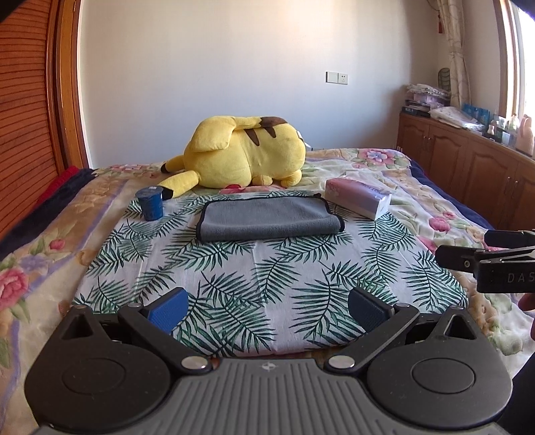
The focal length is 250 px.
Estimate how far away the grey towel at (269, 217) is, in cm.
53.7
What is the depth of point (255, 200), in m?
0.61
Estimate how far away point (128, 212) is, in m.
0.55
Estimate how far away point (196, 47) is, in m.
1.28
